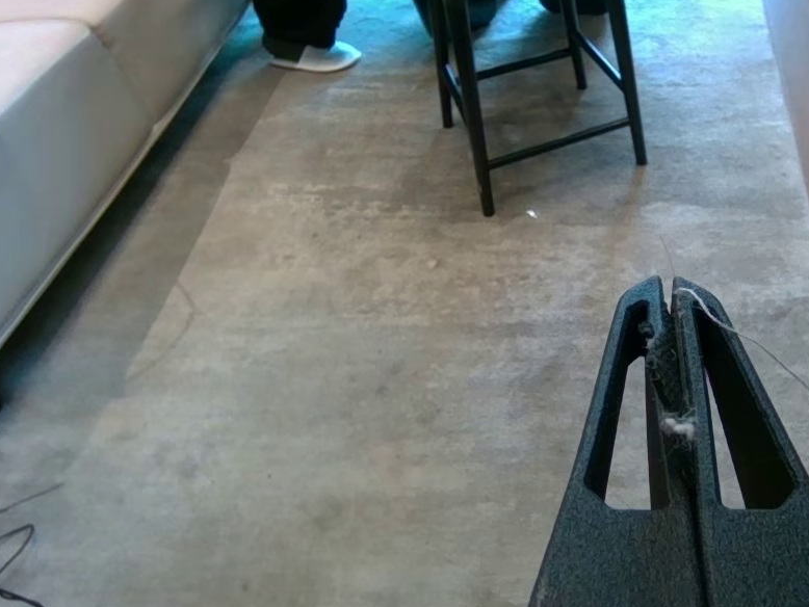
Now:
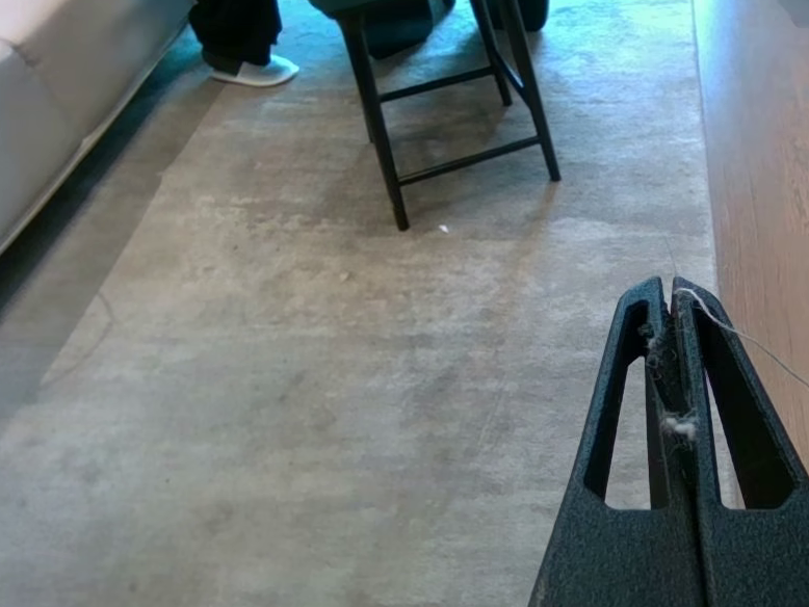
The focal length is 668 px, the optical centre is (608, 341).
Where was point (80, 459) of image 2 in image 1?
[175, 454]
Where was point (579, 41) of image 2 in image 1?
[648, 23]
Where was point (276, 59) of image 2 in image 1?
[338, 44]
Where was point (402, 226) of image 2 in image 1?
[488, 211]
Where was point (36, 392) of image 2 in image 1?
[123, 385]
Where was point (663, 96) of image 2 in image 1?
[743, 78]
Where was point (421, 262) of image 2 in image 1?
[511, 248]
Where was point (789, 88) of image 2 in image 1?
out of view
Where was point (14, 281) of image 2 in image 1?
[88, 271]
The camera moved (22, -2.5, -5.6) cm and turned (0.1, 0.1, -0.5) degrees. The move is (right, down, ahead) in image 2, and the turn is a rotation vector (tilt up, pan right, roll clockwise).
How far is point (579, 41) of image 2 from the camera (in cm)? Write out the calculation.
In image 1: (648, 23)
Lens distortion: small
With the camera's turn undone = (648, 23) rotated by (-0.1, -0.1, 0.5) degrees = (650, 25)
Parallax in x = 650 − 579 = 71 px
Pixels from centre = 650 − 608 = 42 px
Depth = (focal length × move right − pixels from centre × move ahead) ÷ parallax = (668 × 22 − 42 × (-5.6)) ÷ 71 = (14696 − (-235.2)) ÷ 71 = 14931.2 ÷ 71 = 210.3 cm
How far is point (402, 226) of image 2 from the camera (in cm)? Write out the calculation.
In image 1: (488, 211)
Lens distortion: small
With the camera's turn undone = (488, 211) rotated by (-0.1, -0.1, 0.5) degrees = (488, 211)
Parallax in x = 488 − 402 = 86 px
Pixels from centre = 488 − 608 = -120 px
Depth = (focal length × move right − pixels from centre × move ahead) ÷ parallax = (668 × 22 − (-120) × (-5.6)) ÷ 86 = (14696 − 672) ÷ 86 = 14024 ÷ 86 = 163.1 cm
